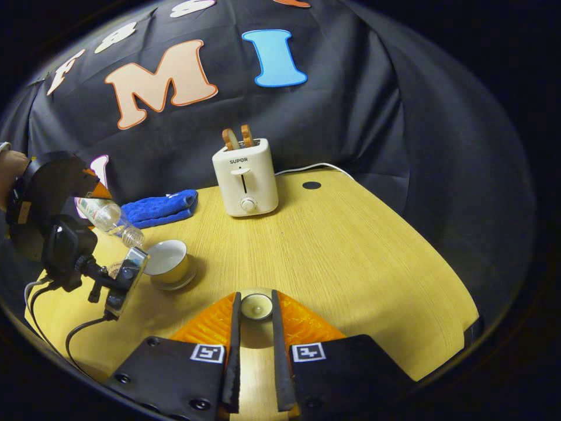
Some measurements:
For this image, determine the depth of the point at (389, 225). Answer in inches. Leave out the unit. -> 12.7
What depth does the camera see the point at (311, 143) at? Answer in inches. Leave out the unit. -> 22.8
Give me the range from the camera to the point at (206, 294). Answer in inches. Leave out the unit. -> 9.1
Estimate the real-world distance between the point at (389, 225) and the point at (206, 294). Answer in inches. Leave out the unit. -> 13.8
Does the point at (135, 307) sit beyond the 19 inches mark from the camera? (yes/no) -> no
